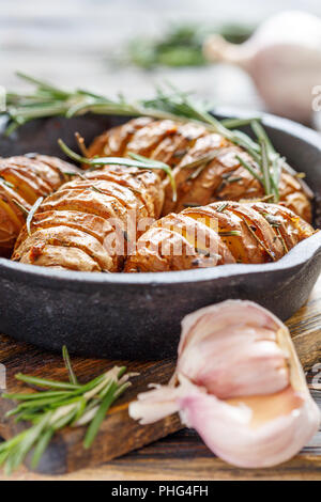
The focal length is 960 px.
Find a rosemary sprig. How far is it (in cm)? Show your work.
Pixel: (156, 110)
Opposite edges: (9, 93), (283, 159)
Size in the image = √((283 - 9)² + (159 - 93)²) = 282 px
Real size ≈ 11.9 cm
Distance = focal length × real size / size in the image = 960 × 11.9 / 282 = 40.5 cm
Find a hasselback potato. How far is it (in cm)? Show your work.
Pixel: (203, 177)
Opposite edges: (105, 132), (310, 205)
Size in the image = √((310 - 105)² + (205 - 132)²) = 218 px
Real size ≈ 8.4 cm
Distance = focal length × real size / size in the image = 960 × 8.4 / 218 = 37.0 cm
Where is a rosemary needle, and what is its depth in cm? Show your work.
Pixel: (122, 161)
Opposite edges: (59, 145), (172, 175)
Size in the image = √((172 - 59)² + (175 - 145)²) = 117 px
Real size ≈ 4.2 cm
Distance = focal length × real size / size in the image = 960 × 4.2 / 117 = 34.5 cm
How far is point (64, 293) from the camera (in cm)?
29.0
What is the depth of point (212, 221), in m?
0.306
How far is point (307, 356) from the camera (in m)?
0.326
